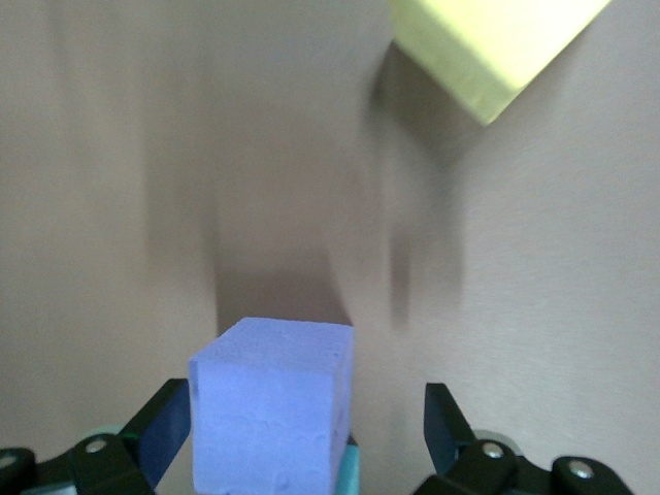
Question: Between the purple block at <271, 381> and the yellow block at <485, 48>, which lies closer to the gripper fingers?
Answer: the purple block

